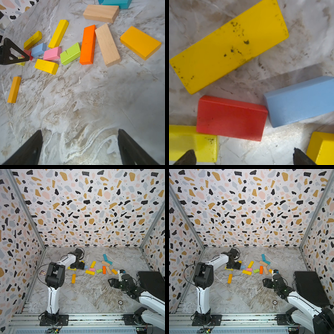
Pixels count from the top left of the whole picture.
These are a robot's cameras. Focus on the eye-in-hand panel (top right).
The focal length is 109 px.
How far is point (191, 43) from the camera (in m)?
0.10
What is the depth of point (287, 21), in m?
0.10
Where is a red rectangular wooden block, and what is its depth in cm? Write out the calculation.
Pixel: (231, 117)
Edges: (197, 113), (265, 123)
Apparent span = sqrt((265 - 197)^2 + (123 - 113)^2) = 69 px
Actual span ≈ 6.1 cm
Distance = focal length * actual span / apparent span = 109 * 6.1 / 69 = 9.6 cm
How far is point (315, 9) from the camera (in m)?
0.09
